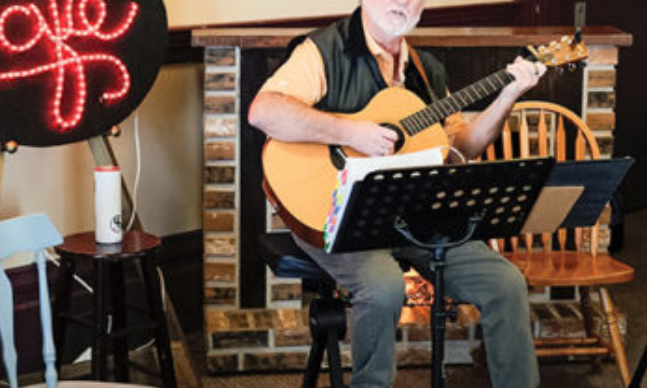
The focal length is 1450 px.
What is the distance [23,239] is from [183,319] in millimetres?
1820

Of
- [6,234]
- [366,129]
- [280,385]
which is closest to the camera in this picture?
[6,234]

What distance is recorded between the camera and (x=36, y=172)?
14.0ft

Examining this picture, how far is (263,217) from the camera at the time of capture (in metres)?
4.38

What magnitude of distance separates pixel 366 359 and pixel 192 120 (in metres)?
1.39

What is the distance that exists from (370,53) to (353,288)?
60 centimetres

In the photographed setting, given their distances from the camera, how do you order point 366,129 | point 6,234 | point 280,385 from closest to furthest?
point 6,234 < point 366,129 < point 280,385

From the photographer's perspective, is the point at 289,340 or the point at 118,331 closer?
the point at 118,331

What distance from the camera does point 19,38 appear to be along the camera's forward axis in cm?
356

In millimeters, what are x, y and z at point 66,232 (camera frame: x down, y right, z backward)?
(114, -760, -4361)

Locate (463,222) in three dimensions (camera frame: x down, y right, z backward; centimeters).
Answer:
(6, 29, -301)

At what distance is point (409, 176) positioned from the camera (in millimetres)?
2825

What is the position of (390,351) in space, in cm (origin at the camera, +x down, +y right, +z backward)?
(38, 16, -350)

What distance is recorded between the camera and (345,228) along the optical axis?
291 centimetres

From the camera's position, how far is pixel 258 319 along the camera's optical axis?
436 centimetres

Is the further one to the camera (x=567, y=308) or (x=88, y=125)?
(x=567, y=308)

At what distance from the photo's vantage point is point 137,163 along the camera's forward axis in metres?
4.50

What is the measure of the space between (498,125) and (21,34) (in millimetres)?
1178

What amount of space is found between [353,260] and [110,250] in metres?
0.59

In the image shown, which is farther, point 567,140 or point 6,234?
point 567,140

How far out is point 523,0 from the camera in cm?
565

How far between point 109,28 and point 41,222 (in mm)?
902

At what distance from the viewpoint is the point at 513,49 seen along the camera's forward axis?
440cm
